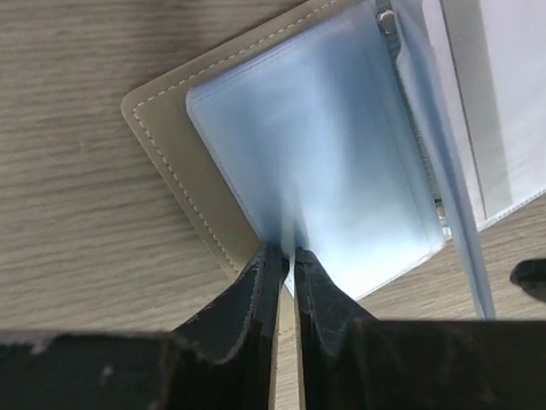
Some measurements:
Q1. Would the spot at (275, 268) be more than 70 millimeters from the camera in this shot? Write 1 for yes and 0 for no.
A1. 1

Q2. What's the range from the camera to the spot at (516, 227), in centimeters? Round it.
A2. It's 19 centimeters away.

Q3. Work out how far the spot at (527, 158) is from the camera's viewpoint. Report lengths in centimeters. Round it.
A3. Close to 16 centimeters.

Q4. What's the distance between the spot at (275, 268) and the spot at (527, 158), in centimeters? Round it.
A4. Roughly 10 centimeters in a straight line.

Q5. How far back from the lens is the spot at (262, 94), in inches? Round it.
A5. I'd say 5 inches.

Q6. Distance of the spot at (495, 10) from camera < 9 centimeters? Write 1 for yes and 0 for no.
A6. 0

